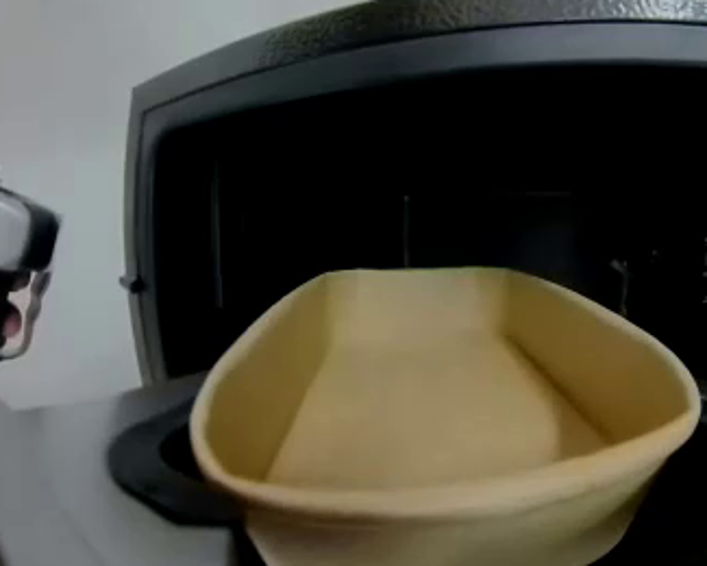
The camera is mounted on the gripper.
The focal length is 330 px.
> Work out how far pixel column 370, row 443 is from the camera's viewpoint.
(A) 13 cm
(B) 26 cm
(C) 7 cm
A
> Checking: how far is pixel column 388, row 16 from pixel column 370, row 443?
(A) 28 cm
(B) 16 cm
B
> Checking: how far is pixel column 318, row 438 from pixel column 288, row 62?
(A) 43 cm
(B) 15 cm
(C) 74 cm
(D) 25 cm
B
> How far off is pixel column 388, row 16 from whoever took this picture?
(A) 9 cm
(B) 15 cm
A
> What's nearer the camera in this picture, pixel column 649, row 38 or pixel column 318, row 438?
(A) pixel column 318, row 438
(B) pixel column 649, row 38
B
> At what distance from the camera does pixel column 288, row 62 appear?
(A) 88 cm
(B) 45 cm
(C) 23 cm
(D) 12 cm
D
